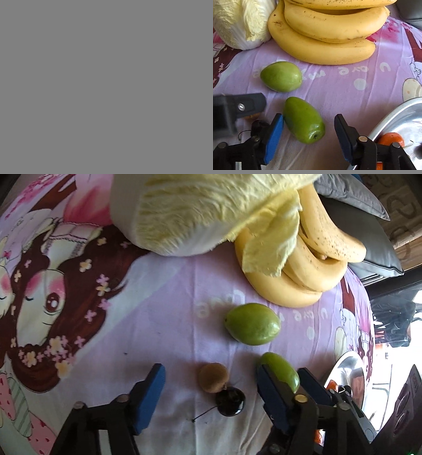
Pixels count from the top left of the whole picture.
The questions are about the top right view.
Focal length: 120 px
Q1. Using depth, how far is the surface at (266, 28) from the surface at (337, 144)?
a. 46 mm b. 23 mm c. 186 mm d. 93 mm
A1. c. 186 mm

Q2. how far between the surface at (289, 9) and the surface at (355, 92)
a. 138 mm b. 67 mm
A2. a. 138 mm

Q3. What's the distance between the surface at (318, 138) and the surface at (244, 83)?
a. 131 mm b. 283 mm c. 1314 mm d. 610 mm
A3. a. 131 mm

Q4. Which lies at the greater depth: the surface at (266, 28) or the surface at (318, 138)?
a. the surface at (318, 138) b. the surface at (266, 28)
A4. b. the surface at (266, 28)

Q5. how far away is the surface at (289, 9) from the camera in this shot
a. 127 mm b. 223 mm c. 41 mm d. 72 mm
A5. a. 127 mm

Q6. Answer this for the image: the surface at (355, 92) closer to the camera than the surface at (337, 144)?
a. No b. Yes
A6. a. No

